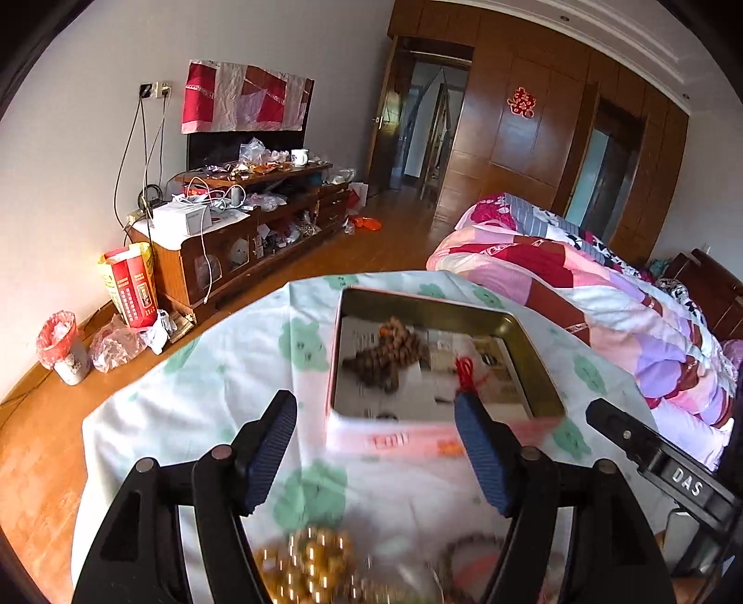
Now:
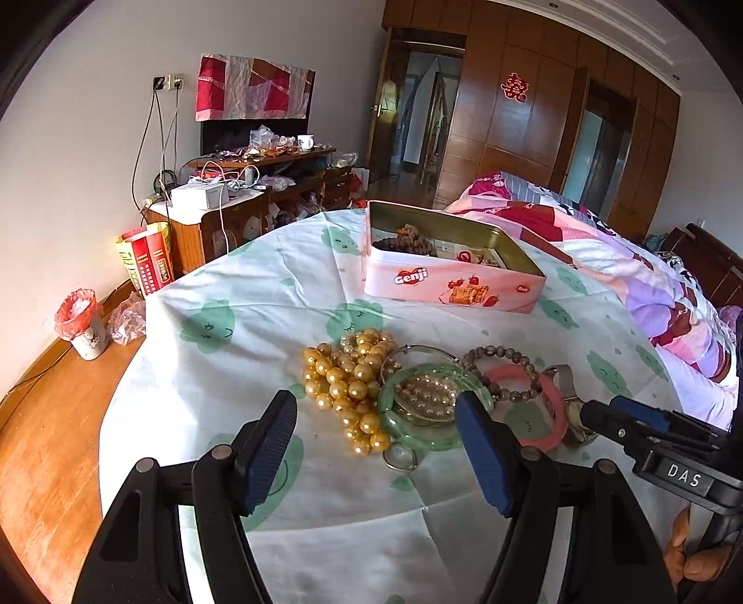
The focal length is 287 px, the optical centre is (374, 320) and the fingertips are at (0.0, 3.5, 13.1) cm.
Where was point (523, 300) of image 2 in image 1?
[531, 435]
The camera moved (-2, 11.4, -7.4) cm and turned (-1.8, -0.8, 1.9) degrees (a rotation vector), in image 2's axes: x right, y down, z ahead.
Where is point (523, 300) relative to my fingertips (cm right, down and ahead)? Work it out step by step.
In image 1: (531, 435)
Lens distortion: too large to triangulate
Estimated depth ≈ 28.0 cm
Right of the camera ≈ 16.1 cm
Down from the camera ≈ -2.1 cm
From the fingertips = (right, down, depth) - fingertips = (16.1, -2.1, 28.0) - (0.0, 3.5, 13.1) = (16.1, -5.6, 14.9) cm
Is that point where the fingertips would close? no
